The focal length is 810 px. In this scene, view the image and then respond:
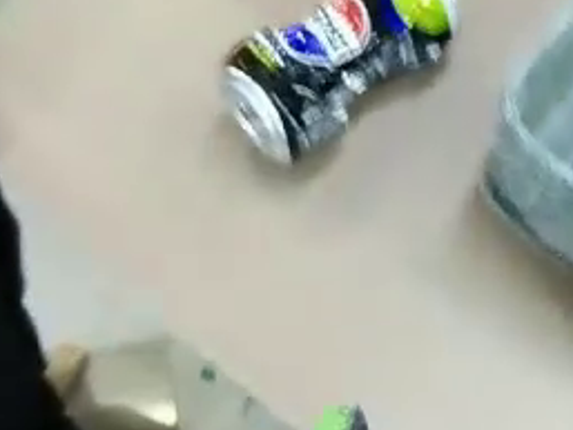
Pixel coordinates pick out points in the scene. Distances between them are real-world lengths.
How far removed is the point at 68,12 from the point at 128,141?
0.376 ft

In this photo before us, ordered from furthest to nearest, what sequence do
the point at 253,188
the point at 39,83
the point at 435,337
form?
1. the point at 39,83
2. the point at 253,188
3. the point at 435,337

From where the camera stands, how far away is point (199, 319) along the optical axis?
39.6cm

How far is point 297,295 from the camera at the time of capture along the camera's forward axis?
0.396m

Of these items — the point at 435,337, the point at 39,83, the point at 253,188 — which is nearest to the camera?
the point at 435,337

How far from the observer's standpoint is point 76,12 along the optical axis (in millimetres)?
499

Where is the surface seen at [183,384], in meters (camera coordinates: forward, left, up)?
(1.295, 0.172, -0.273)

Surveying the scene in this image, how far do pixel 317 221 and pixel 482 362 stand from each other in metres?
0.110

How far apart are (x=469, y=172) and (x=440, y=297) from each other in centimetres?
7.1

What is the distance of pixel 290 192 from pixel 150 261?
0.081 m

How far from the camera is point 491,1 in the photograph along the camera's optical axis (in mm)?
462

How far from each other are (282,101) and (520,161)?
12.2 cm

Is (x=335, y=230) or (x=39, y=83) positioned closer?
(x=335, y=230)

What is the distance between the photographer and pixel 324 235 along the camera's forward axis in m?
0.409

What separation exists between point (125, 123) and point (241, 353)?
153mm

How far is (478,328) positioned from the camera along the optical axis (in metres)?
0.375

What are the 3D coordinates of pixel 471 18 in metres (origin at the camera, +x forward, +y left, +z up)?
(0.458, -0.107, 0.116)

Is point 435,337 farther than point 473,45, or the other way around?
point 473,45

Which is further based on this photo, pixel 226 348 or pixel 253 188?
pixel 253 188

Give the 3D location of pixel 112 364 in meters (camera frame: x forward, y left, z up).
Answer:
(1.323, 0.296, -0.247)

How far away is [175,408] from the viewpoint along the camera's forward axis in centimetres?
127.7

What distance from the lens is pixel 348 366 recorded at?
0.376 metres

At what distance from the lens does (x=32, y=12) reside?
0.505 metres
